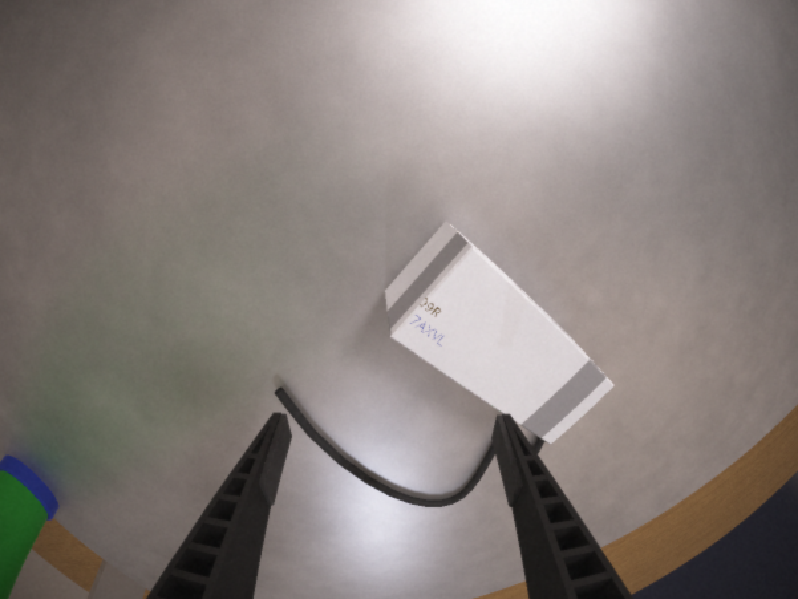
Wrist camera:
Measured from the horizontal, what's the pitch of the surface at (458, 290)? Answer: 0 degrees
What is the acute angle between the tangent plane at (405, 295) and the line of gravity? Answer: 0 degrees
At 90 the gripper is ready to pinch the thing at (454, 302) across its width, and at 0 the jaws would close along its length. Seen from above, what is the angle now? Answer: 39 degrees
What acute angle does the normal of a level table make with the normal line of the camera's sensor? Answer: 23 degrees
